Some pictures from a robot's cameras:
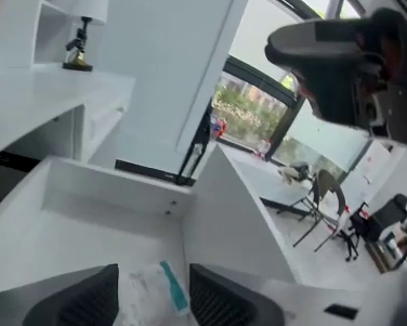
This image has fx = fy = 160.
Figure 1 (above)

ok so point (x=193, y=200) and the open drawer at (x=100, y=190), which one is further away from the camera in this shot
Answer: Point (x=193, y=200)
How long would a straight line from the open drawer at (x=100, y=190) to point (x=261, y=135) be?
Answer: Approximately 189.3 centimetres
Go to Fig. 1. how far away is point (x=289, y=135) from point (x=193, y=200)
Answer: Approximately 196.1 centimetres
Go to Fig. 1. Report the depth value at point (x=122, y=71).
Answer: Approximately 93.1 centimetres
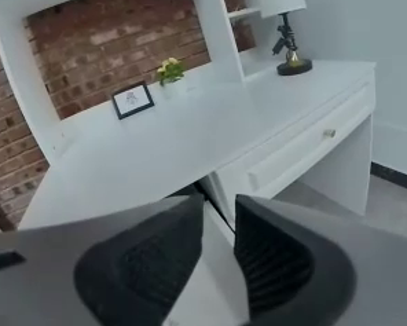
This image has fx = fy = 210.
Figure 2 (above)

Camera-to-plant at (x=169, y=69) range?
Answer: Approximately 75.3 centimetres
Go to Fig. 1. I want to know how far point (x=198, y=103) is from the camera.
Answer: Approximately 118.6 centimetres
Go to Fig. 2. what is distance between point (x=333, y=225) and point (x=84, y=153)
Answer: Approximately 66.7 centimetres
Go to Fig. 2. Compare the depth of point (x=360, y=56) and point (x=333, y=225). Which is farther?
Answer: Point (x=360, y=56)
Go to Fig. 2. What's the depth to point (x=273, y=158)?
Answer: Approximately 43.0 centimetres
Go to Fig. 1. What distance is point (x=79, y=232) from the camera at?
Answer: Approximately 20.5 centimetres
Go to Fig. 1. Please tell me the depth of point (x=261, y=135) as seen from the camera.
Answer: Approximately 191.7 centimetres
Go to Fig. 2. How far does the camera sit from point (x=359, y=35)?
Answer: Approximately 66.4 centimetres
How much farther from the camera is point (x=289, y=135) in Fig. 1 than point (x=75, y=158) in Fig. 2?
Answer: 136.3 centimetres
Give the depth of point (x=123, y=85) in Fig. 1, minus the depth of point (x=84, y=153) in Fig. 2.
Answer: -9.4 centimetres
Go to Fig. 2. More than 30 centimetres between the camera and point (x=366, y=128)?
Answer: Yes
